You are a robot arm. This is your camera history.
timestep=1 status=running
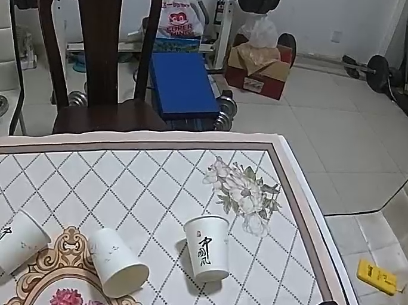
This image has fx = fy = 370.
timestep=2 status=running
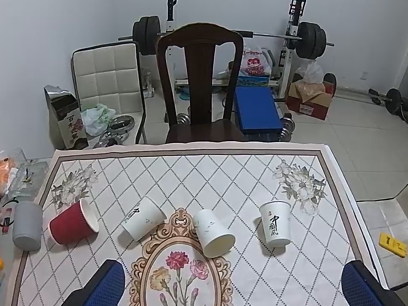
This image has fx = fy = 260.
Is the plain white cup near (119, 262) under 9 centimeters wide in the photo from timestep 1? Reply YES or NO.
YES
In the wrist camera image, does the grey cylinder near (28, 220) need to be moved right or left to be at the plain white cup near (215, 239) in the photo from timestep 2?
right
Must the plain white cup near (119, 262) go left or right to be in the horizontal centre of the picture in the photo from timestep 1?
right
